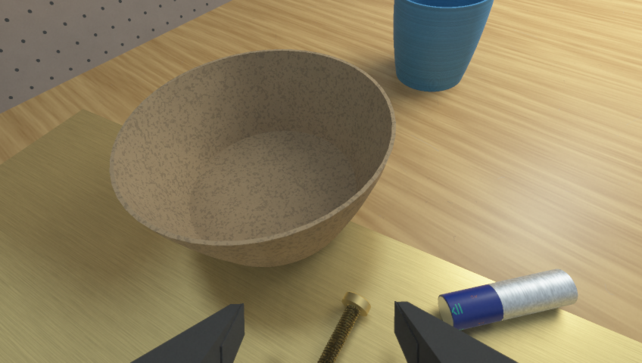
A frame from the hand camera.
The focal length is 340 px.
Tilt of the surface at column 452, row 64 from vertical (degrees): 7°
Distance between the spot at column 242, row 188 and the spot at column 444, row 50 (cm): 18.9 centimetres
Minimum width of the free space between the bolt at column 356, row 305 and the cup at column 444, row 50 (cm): 19.8 centimetres
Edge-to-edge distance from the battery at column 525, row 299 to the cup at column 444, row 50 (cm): 17.4 centimetres
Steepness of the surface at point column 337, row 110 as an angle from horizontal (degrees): 71°
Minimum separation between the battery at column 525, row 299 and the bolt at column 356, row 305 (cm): 3.6 centimetres
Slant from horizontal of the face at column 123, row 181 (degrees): 78°
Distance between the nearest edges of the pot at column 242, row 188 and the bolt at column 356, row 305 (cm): 2.8 centimetres
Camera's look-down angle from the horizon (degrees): 50°
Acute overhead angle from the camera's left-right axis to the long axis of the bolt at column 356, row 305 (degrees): 59°
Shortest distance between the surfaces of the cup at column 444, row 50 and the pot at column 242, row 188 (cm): 7.6 centimetres
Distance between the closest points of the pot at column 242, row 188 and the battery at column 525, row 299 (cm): 6.0 centimetres
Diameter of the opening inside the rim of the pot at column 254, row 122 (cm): 15.5 centimetres
